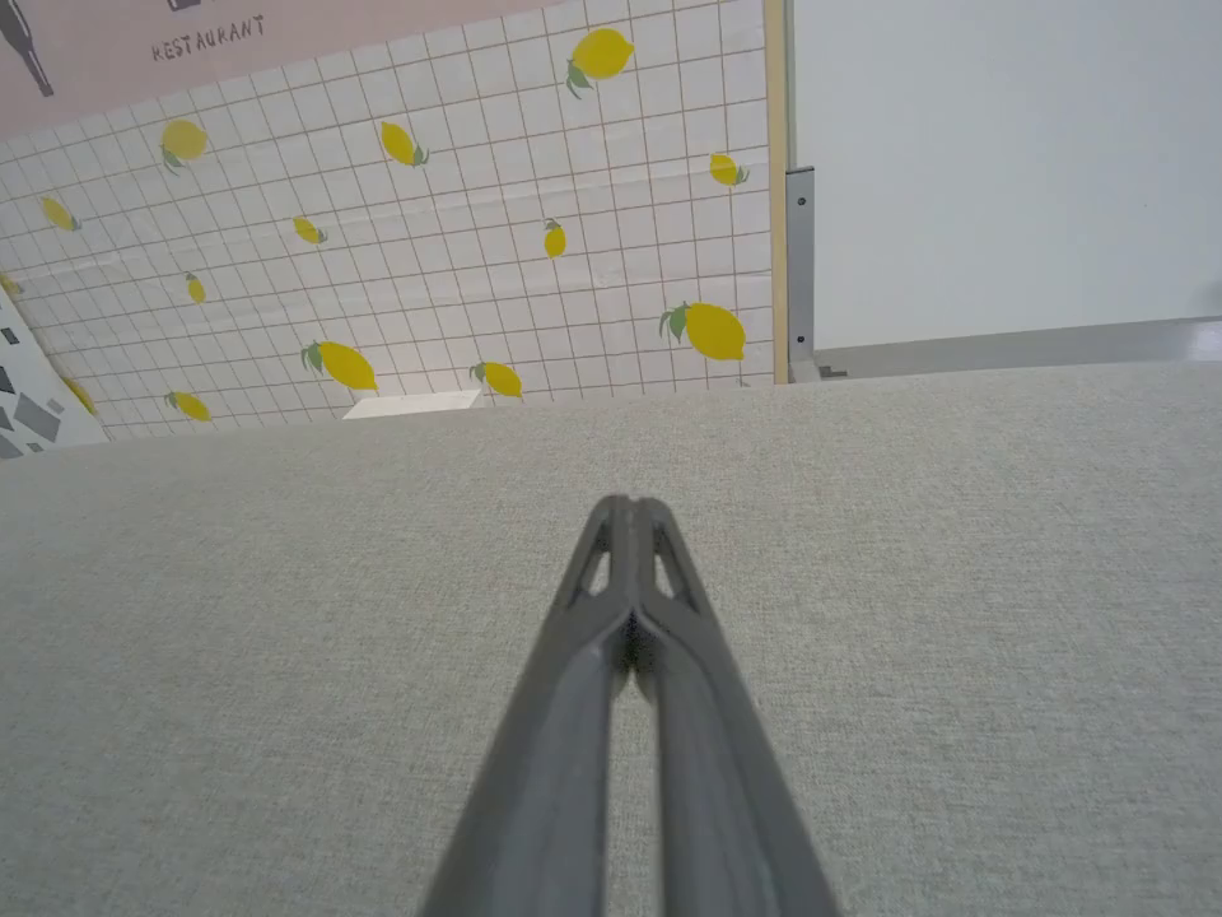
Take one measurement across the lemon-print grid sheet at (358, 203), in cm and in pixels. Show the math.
Actual size ~ 48.5 cm
Endpoints: (346, 50), (375, 394)
Apparent size = sqrt((375 - 346)**2 + (394 - 50)**2) = 345 px
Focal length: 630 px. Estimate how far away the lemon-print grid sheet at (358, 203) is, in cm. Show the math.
Depth = focal length * actual size / apparent size = 630 * 48.5 / 345 = 88.6 cm
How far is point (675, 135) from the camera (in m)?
0.767
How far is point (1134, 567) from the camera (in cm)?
22.6
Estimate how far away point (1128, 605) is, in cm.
21.3
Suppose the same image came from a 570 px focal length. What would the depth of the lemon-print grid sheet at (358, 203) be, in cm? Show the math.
Depth = focal length * actual size / apparent size = 570 * 48.5 / 345 = 80.1 cm
